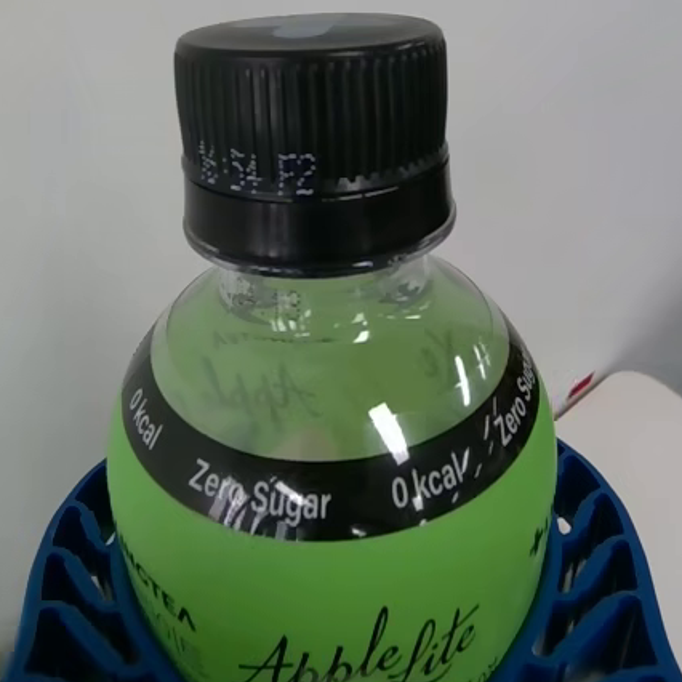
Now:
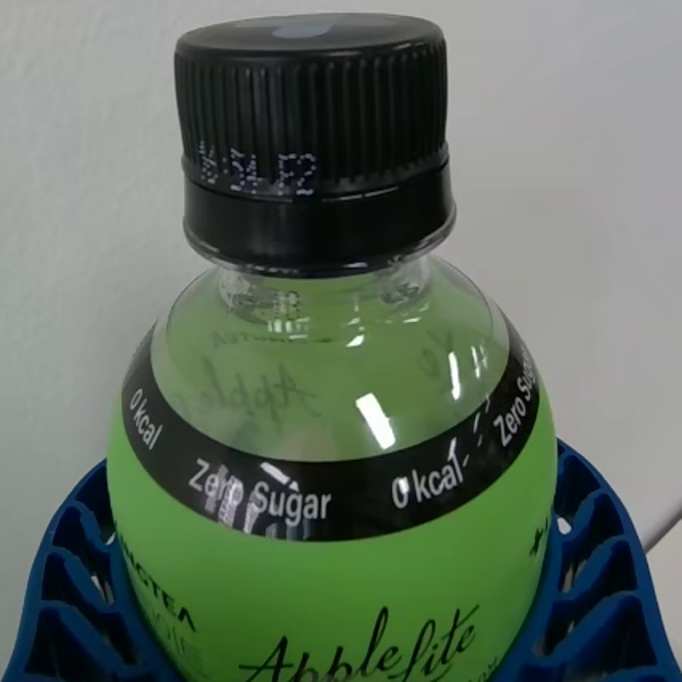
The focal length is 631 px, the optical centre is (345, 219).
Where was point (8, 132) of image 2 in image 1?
[102, 162]
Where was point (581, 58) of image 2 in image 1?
[489, 89]
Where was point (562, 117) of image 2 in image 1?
[473, 131]
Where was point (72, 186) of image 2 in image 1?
[138, 194]
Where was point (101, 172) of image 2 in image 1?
[157, 185]
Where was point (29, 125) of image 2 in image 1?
[114, 158]
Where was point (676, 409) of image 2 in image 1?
[557, 336]
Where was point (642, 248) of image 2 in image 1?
[532, 220]
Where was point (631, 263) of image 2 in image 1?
[522, 230]
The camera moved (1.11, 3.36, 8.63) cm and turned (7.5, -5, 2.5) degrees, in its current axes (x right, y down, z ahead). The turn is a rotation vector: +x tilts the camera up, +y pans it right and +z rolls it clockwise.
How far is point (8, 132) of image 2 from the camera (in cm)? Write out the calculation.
Same point in image 1: (102, 162)
Lens distortion: small
Corrected for the turn = (102, 162) rotated by (-7.5, 5, -2.5) degrees = (163, 254)
Parallax in x = 163 − 8 = 155 px
Pixels from centre = 163 − 345 = -182 px
Depth = (focal length × move right − pixels from centre × move ahead) ÷ parallax = (631 × 1.11 − (-182) × 8.63) ÷ 155 = (700.41 − (-1570.66)) ÷ 155 = 2271.07 ÷ 155 = 14.7 cm
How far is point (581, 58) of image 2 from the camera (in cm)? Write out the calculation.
Same point in image 1: (489, 89)
Lens distortion: small
Corrected for the turn = (489, 89) rotated by (-7.5, 5, -2.5) degrees = (541, 164)
Parallax in y = 164 − 58 = 106 px
Pixels from centre = 164 − 219 = -55 px
Depth = (focal length × move down − pixels from centre × move ahead) ÷ parallax = (631 × 3.36 − (-55) × 8.63) ÷ 106 = (2120.16 − (-474.65)) ÷ 106 = 2594.81 ÷ 106 = 24.5 cm
